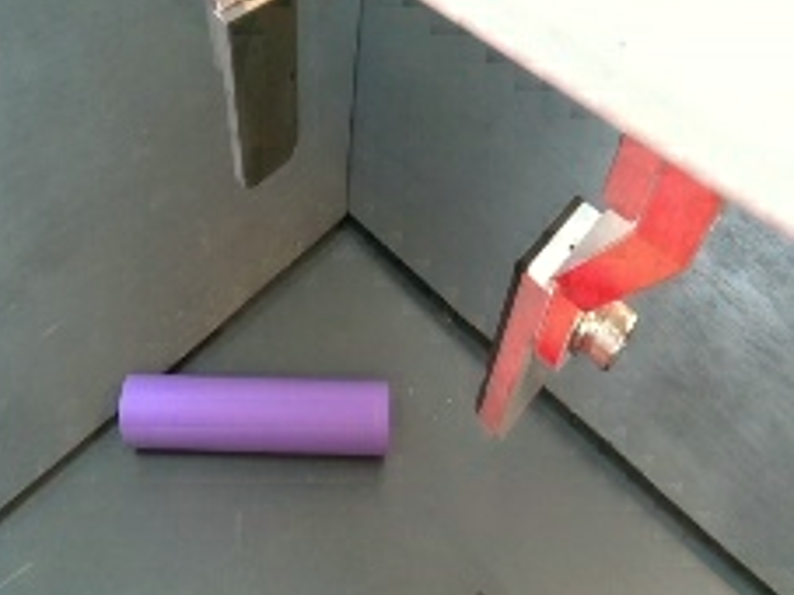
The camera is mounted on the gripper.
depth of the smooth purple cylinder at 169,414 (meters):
0.304
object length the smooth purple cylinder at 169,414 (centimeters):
14.9
